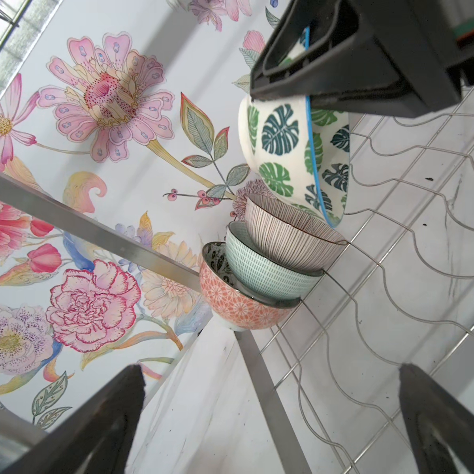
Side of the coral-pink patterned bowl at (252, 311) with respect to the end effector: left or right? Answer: left
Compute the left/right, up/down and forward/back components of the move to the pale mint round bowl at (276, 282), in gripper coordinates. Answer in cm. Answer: 0.7 centimeters right, 5.9 centimeters down, 13.5 centimeters forward
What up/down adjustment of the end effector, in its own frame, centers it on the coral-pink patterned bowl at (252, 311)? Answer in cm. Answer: 8.1 centimeters down
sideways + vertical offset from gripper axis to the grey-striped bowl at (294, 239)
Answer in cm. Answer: 2.3 centimeters right, 2.4 centimeters down
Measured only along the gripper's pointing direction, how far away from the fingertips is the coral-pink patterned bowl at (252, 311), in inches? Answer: about 4.9 inches
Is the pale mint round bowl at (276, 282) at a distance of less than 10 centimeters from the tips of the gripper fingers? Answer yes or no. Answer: no
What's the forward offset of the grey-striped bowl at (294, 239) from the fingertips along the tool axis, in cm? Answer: about 14.5 centimeters
